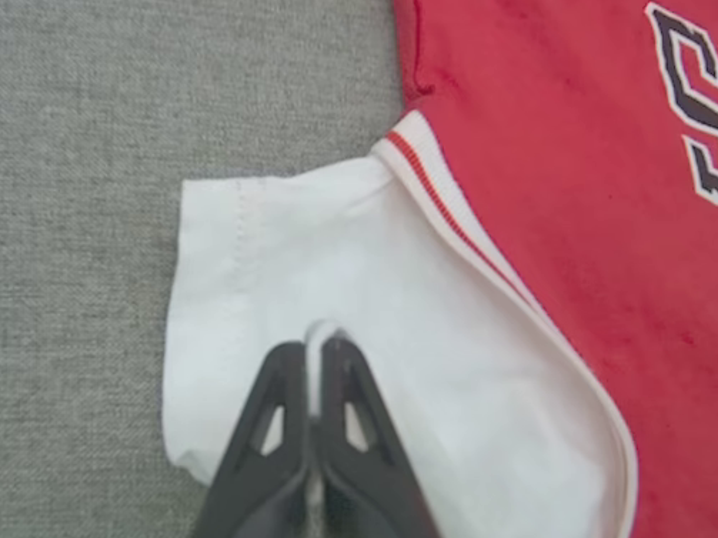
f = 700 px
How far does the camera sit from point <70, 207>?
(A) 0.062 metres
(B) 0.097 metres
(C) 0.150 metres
(C) 0.150 metres
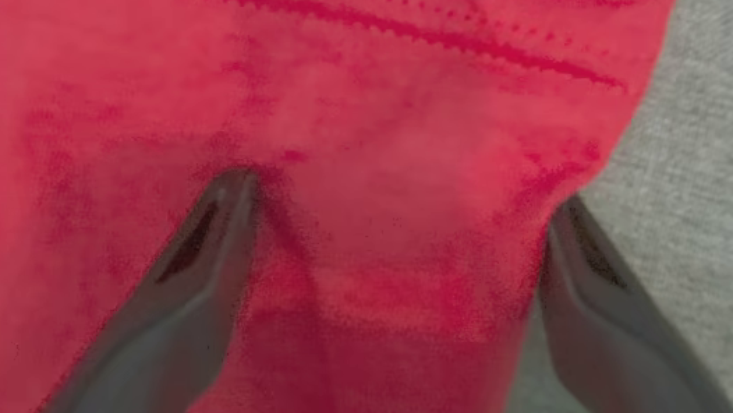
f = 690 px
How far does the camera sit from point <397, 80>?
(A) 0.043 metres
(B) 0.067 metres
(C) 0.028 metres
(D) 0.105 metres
(D) 0.105 metres
